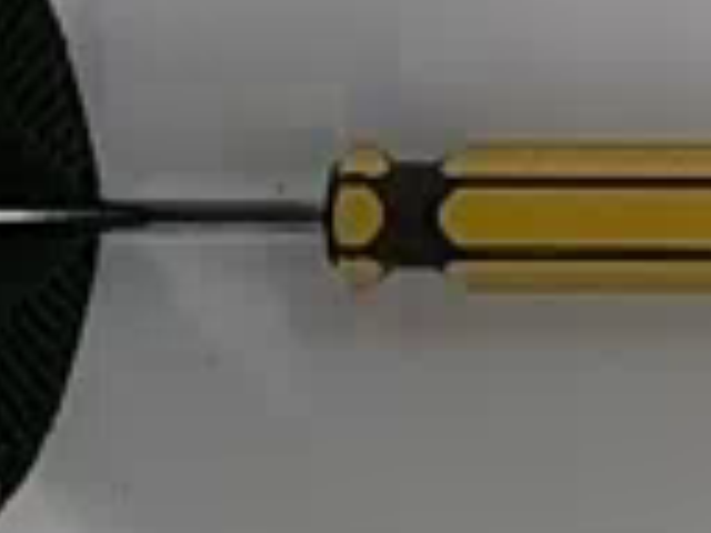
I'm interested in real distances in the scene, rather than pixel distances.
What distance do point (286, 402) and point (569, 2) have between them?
7.3 cm

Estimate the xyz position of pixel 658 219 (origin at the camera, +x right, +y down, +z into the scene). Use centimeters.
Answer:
(4.1, -0.6, 15.7)

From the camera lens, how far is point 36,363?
16.3 cm

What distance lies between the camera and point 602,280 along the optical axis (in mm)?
160

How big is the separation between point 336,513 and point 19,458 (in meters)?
0.05

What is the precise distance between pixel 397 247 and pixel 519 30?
3.9cm

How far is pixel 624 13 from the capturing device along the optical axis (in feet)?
0.56

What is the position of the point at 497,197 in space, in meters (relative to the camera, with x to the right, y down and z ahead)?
(0.019, -0.009, 0.159)

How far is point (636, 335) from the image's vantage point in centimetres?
17.5

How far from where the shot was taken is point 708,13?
0.17 metres

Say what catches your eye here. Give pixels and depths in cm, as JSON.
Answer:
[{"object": "screwdriver", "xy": [669, 219], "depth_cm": 15.7}]

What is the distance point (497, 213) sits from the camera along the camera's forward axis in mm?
159

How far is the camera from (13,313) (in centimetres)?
16.0

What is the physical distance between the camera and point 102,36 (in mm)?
184

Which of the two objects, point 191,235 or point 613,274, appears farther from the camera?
point 191,235

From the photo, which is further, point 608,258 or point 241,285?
point 241,285
